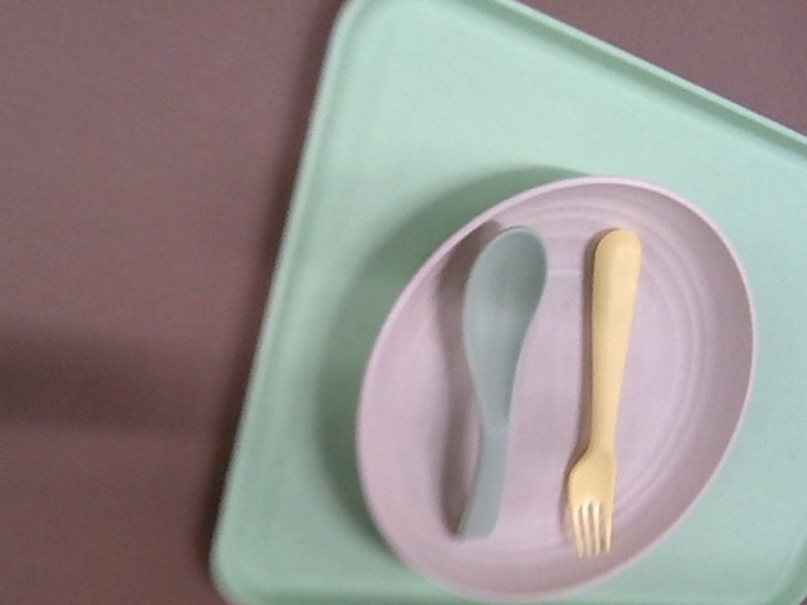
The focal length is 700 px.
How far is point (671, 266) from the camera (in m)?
0.306
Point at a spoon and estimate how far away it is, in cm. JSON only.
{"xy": [510, 270], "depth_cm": 26.6}
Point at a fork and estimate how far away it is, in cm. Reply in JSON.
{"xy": [617, 252], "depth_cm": 28.7}
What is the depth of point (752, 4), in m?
0.297
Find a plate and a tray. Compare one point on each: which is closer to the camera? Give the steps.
Plate: pixel (693, 331), depth ≈ 32.6 cm
Tray: pixel (461, 99), depth ≈ 27.0 cm
Compare the depths: 27.0 < 32.6
Answer: tray
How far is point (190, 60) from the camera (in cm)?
23.6
